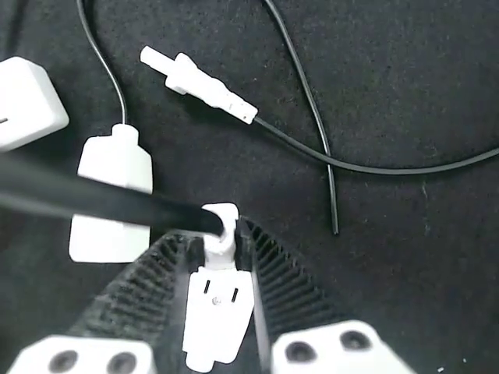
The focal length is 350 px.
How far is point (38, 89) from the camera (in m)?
0.14
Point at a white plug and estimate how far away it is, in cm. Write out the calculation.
Location: (33, 113)
Edges: (34, 64), (34, 139)
Span in the image = 139 − 64 = 75 px
Real span ≈ 3.1 cm
Distance = focal length × real span ÷ span in the image = 350 × 3.1 ÷ 75 = 14.5 cm
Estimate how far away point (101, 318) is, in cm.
8.3
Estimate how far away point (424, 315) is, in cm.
16.1
